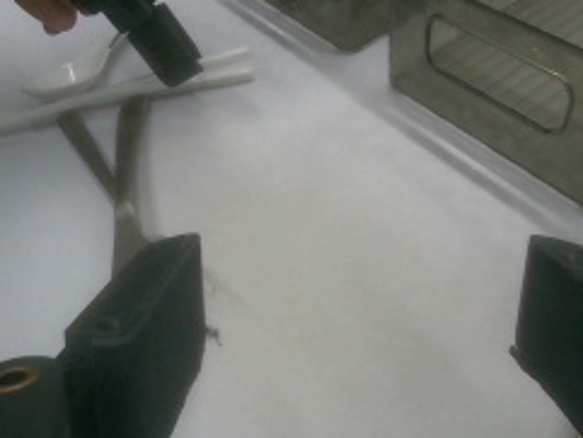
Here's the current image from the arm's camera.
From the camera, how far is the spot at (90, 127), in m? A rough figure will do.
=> 0.34
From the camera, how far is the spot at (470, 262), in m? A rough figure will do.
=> 0.24
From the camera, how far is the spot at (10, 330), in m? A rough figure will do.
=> 0.25
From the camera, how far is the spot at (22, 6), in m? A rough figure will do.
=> 0.27
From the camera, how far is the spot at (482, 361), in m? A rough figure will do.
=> 0.21
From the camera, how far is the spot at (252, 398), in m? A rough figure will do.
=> 0.21
